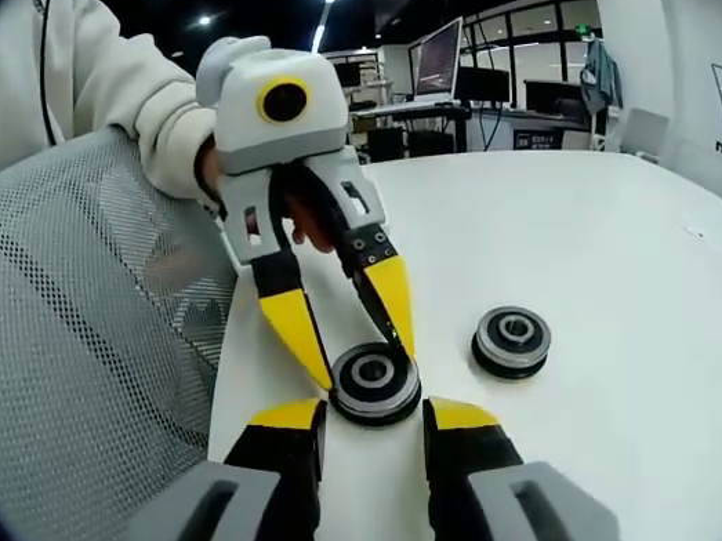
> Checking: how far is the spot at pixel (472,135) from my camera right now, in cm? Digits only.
198.2
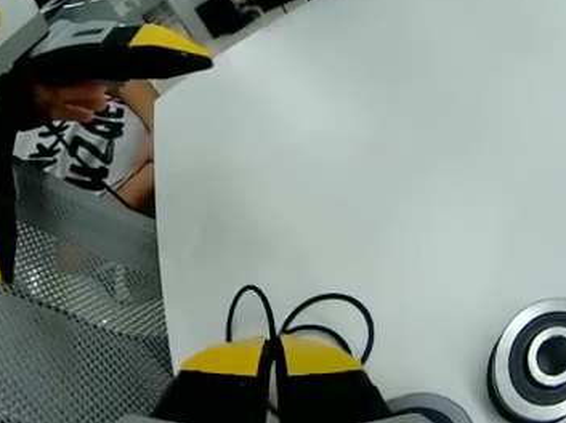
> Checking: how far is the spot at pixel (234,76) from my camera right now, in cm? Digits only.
37.3
